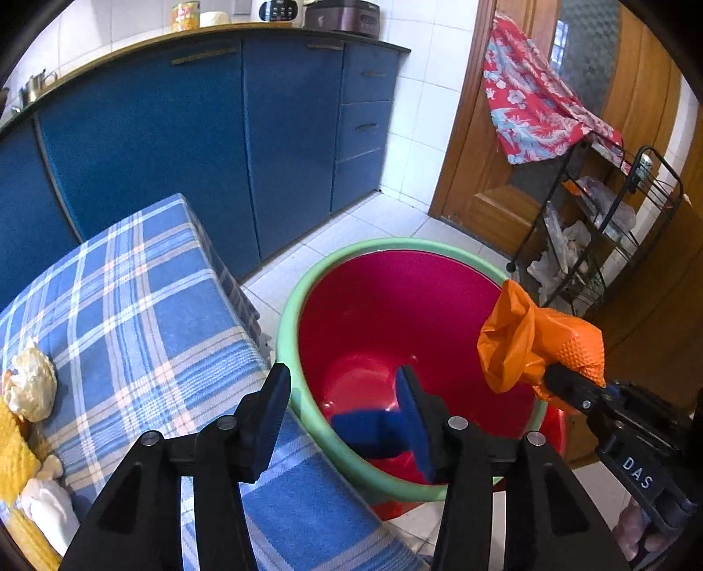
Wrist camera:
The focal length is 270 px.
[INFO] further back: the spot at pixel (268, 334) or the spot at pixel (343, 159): the spot at pixel (343, 159)
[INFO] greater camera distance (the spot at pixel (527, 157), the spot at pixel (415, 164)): the spot at pixel (415, 164)
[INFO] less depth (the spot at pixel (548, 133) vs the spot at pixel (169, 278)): the spot at pixel (169, 278)
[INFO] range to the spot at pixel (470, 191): 105 centimetres
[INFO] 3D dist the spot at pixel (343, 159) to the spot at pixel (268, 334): 71 centimetres
